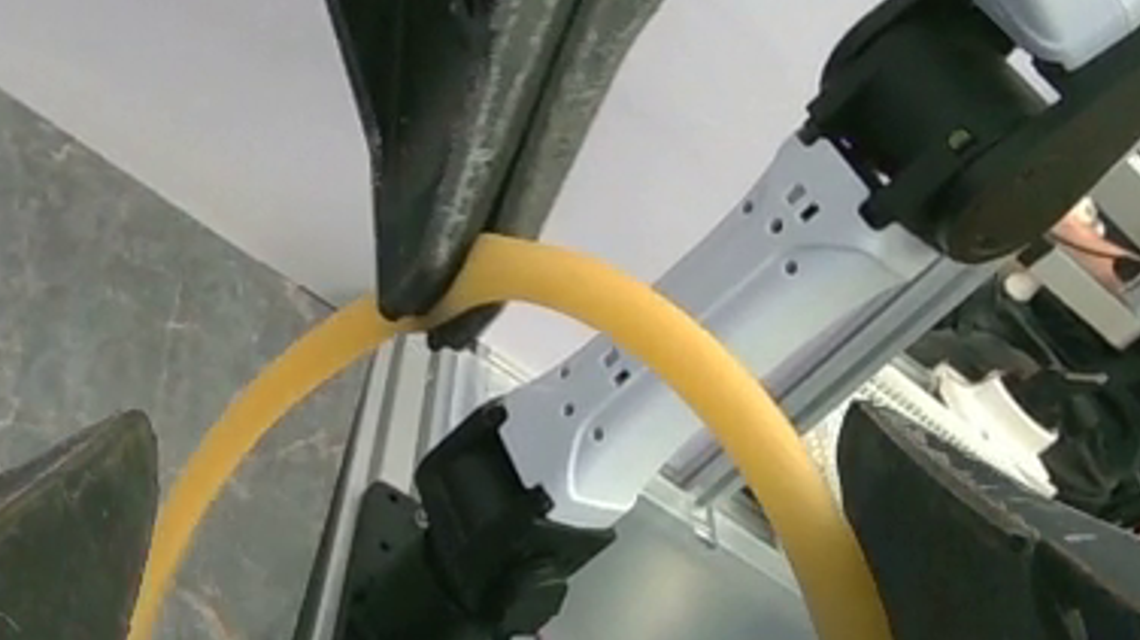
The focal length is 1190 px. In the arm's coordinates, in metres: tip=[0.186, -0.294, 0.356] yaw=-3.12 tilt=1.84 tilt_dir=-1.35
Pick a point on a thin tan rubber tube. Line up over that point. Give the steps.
Thin tan rubber tube: pixel (507, 268)
Where the gripper would land: below the picture
Offset right in the picture ~ -0.012 m
Offset up in the picture ~ 0.003 m
Picture right, in the arm's axes = (cos(yaw), sin(yaw)) = (cos(-3.12), sin(-3.12)) = (-1.000, -0.022)
Picture up, in the arm's axes = (-sin(yaw), cos(yaw)) = (0.022, -1.000)
Move = offset right * picture right + offset up * picture up = -0.012 * (-1.000, -0.022) + 0.003 * (0.022, -1.000) = (0.012, -0.003) m
Goal = tip + move = (0.186, -0.294) + (0.012, -0.003) = (0.198, -0.297) m
Distance to move = sqrt(0.012**2 + (-0.003)**2) = 0.012 m
Lined up already (within 0.02 m)? 0.012 < 0.02, so yes
